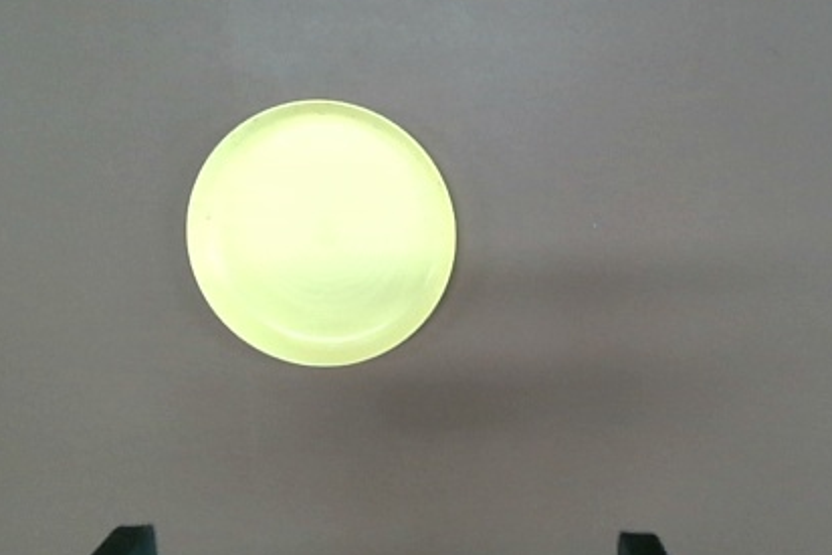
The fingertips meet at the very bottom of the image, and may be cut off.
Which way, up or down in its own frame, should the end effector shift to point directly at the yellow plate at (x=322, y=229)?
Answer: Up.
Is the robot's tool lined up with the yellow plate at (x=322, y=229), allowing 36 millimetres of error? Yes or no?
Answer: No.
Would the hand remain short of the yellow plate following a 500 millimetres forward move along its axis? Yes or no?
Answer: No.
